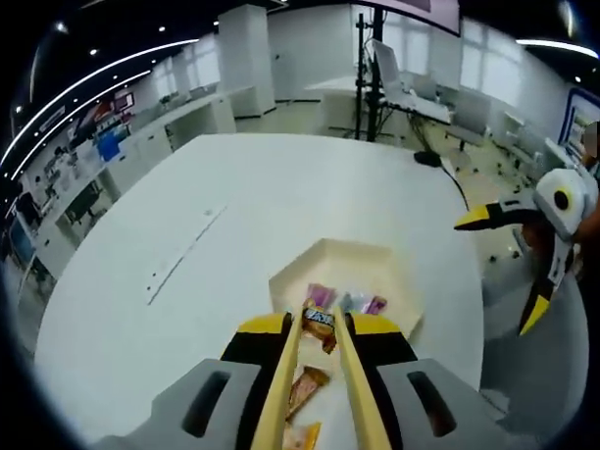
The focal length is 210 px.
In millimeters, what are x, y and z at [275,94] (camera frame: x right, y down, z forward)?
(-644, -3079, 4192)

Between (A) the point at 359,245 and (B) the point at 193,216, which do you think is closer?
(A) the point at 359,245

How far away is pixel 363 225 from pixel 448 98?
433.4 cm

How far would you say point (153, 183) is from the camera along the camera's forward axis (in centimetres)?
65.6

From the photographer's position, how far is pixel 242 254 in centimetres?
37.4

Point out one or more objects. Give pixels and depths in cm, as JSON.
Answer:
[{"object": "wrapped snack", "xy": [320, 326], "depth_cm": 11.1}]

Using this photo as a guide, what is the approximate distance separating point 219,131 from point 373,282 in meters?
3.039

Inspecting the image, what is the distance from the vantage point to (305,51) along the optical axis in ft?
10.661

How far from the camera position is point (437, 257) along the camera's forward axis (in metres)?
0.314

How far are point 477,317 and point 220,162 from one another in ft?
2.685

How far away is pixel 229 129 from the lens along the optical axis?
9.340 feet

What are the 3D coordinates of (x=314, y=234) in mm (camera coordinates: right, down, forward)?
(27, 18, 390)

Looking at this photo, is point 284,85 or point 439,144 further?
point 284,85

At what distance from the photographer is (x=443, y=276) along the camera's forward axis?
0.285 metres

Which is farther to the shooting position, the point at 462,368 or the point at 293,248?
the point at 293,248

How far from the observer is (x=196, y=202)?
0.515 metres

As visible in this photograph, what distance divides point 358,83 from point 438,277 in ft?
5.162

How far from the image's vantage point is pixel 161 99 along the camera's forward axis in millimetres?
3798
